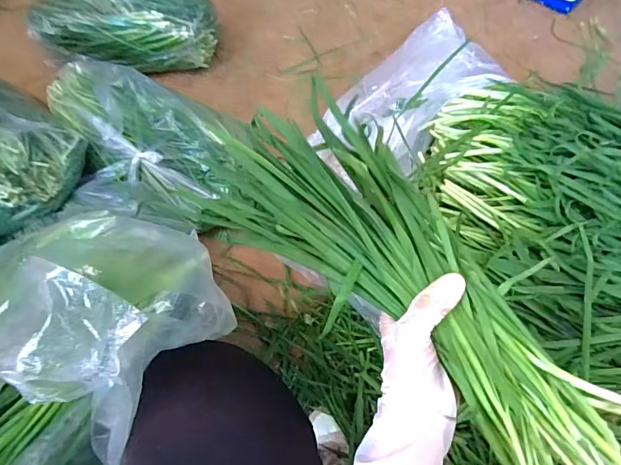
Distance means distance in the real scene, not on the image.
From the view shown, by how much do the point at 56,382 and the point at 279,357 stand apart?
0.570 metres

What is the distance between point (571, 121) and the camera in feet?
1.734

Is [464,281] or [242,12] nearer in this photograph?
[464,281]

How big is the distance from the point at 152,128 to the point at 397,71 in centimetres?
44.2

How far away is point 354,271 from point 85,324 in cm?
18.7

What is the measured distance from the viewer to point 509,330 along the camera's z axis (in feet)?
0.968

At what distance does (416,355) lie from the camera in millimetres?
298

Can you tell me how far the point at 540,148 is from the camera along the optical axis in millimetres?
501

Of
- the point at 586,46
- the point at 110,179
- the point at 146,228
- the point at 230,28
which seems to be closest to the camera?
the point at 146,228

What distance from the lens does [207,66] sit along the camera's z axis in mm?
1117

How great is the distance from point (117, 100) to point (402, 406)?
2.419 ft

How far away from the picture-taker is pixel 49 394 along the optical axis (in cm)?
20.8

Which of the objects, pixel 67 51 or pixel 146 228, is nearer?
pixel 146 228

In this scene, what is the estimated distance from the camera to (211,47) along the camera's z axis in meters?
1.111

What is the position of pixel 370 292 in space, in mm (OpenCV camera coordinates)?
(47, 47, 330)

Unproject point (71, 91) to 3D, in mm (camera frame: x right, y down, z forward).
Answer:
(-484, -279, 988)

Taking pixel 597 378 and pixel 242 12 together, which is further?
pixel 242 12

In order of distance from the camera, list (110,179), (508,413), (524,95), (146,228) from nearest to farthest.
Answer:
(508,413)
(146,228)
(524,95)
(110,179)

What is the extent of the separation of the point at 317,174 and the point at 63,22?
36.75 inches

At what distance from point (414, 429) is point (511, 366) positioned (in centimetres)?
8.1

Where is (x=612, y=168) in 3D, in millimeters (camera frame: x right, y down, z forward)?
(329, -68, 466)

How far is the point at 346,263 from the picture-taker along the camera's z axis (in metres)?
0.339

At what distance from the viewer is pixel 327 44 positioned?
1.153m
